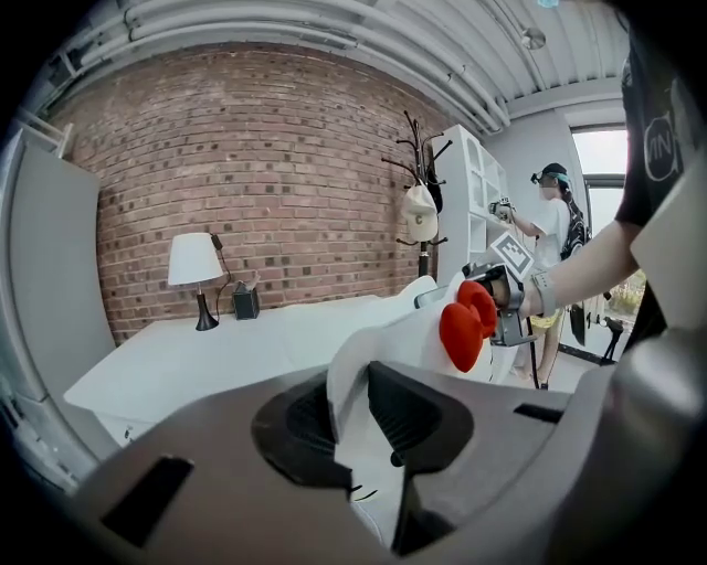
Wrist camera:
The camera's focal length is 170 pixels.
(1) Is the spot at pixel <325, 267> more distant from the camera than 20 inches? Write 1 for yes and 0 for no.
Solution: 1
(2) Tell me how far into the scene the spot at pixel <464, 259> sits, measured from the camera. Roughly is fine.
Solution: 39 inches.
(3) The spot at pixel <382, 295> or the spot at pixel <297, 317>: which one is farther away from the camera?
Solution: The spot at pixel <382, 295>, by depth.
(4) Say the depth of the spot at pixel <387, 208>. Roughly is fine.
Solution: It's 39 inches away.
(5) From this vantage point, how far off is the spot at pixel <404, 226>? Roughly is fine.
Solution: Approximately 43 inches.
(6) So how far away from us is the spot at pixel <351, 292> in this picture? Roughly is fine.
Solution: The spot at pixel <351, 292> sits about 39 inches away.
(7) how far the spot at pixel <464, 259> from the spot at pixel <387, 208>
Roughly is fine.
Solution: Straight line: 24 inches.
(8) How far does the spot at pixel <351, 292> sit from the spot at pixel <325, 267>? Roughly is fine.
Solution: It comes to 9 inches.
